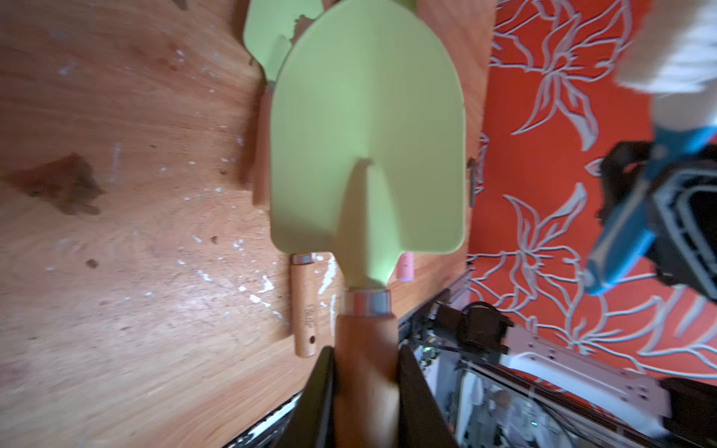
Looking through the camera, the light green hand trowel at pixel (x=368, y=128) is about 8.3 centimetres away.
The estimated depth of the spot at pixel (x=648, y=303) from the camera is 56.7 centimetres.
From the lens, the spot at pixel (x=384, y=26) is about 8.1 centimetres away.
